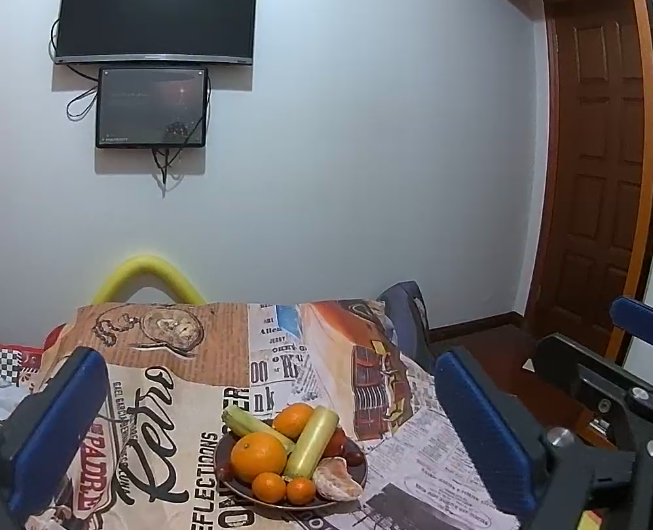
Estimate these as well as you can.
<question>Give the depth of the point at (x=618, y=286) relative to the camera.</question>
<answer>Estimated at 1664 mm.</answer>
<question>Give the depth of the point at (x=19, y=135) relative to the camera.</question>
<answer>Estimated at 1085 mm.</answer>
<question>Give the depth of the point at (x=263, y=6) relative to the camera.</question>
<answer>Estimated at 1316 mm.</answer>
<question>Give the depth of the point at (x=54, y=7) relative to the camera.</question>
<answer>Estimated at 993 mm.</answer>
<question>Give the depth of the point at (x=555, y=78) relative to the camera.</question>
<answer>Estimated at 1855 mm.</answer>
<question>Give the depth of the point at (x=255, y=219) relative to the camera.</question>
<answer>Estimated at 1546 mm.</answer>
